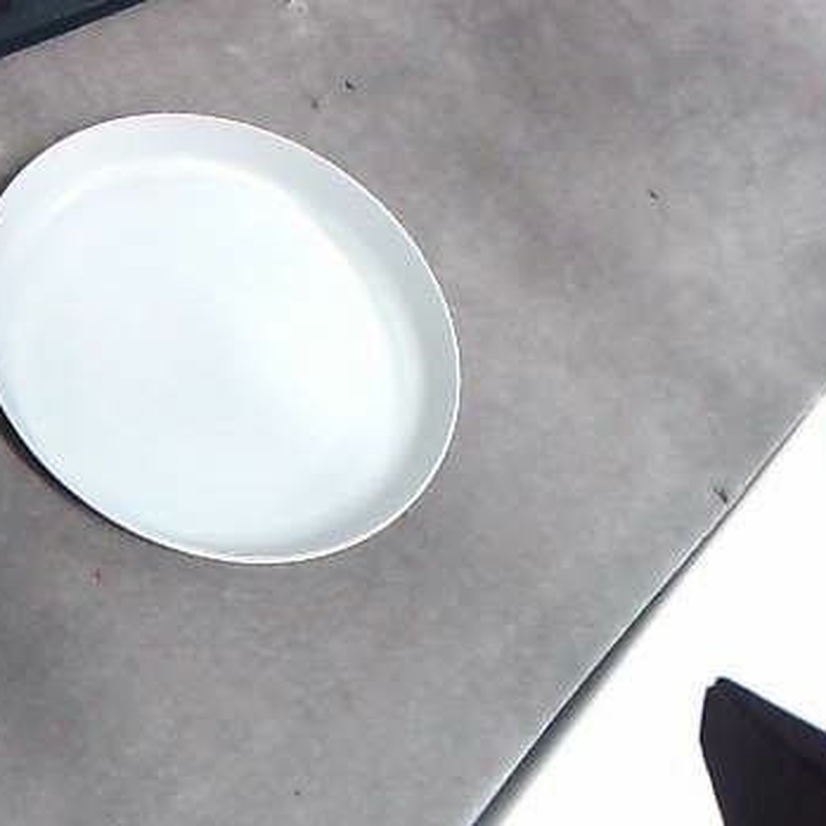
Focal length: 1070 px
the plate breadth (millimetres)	188
